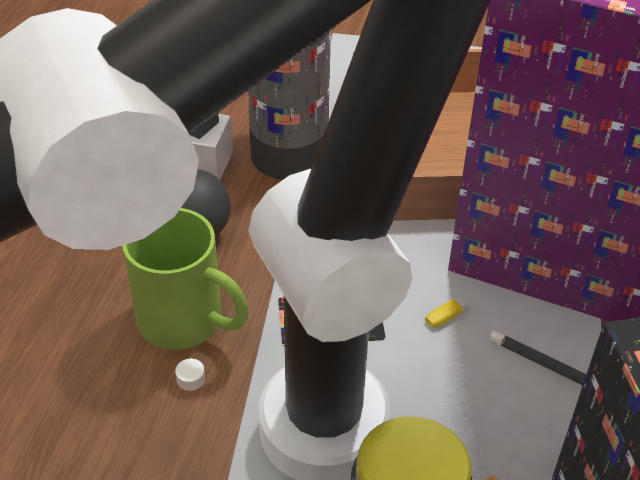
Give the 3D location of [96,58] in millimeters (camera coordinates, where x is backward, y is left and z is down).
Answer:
(-432, 95, -77)

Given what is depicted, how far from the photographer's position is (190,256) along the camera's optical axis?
2.795ft

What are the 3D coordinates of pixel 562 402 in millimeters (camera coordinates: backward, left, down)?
(-802, -191, 128)

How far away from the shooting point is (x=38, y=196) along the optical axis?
416 millimetres

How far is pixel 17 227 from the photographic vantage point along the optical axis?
1.466ft

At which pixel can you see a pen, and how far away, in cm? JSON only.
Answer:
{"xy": [537, 357], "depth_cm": 82.3}

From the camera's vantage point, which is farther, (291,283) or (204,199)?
(204,199)

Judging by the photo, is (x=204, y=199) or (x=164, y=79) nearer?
(x=164, y=79)

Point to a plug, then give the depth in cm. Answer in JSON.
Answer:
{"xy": [445, 312], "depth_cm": 85.4}

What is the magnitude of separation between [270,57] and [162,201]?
0.261 ft

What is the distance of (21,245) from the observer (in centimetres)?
91.4

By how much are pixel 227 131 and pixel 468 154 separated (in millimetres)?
269

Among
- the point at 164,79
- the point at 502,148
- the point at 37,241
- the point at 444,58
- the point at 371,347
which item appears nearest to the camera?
the point at 164,79

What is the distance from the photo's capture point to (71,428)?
78.0 centimetres

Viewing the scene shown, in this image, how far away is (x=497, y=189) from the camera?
811mm

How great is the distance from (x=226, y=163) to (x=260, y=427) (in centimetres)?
31.9

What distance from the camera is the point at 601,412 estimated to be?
645 millimetres

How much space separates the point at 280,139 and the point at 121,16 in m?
0.34

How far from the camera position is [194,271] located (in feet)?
2.55
